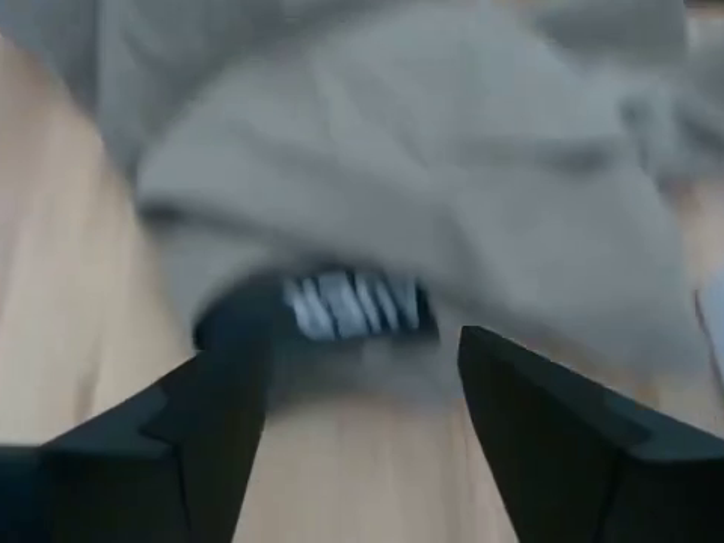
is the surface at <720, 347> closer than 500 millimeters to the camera yes
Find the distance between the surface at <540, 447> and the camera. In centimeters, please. 7.8
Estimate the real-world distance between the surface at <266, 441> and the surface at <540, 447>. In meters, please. 0.151
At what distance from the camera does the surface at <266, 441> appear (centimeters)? 20.5
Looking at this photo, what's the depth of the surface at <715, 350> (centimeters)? 27.5
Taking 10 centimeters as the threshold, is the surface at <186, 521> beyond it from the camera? no
